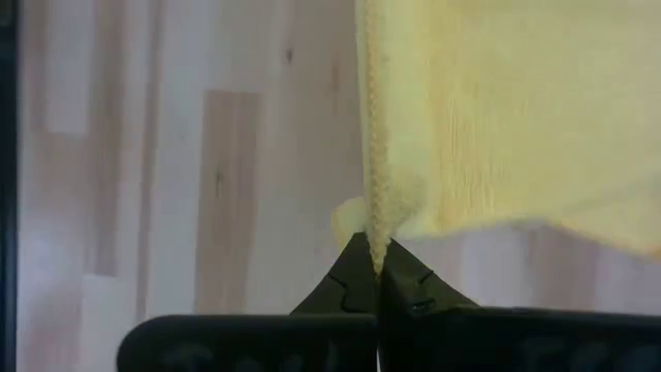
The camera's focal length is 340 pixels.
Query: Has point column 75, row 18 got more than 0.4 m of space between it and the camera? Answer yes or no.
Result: no
